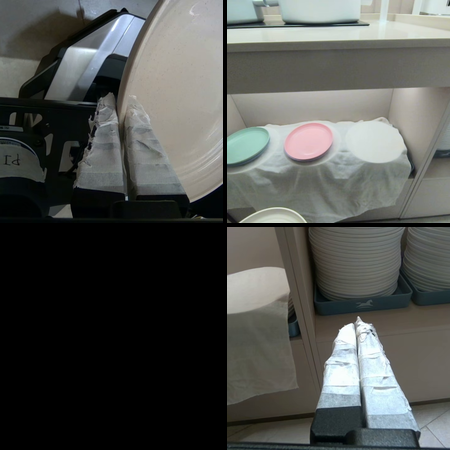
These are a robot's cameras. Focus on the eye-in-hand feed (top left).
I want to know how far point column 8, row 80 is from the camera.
Depth: 61.9 cm.
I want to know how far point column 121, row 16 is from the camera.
Depth: 43.0 cm.
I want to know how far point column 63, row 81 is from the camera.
Depth: 44.4 cm.
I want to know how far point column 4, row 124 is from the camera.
Depth: 20.1 cm.
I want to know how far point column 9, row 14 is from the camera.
Depth: 54.1 cm.
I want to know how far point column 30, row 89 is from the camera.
Depth: 44.4 cm.
